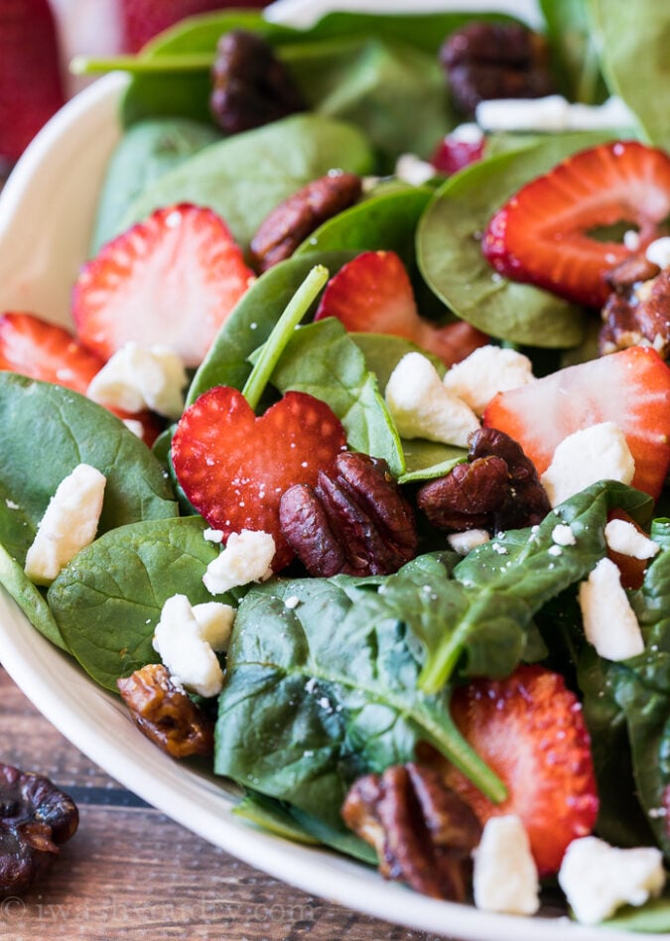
gripper opening for the crumbled cheese @ x=67, y=523: 0.011 m
the spinach leaf @ x=467, y=257-the red strawberry @ x=530, y=757 closer to camera: The red strawberry
the baby spinach leaf @ x=257, y=170 maximum length: 0.060 m
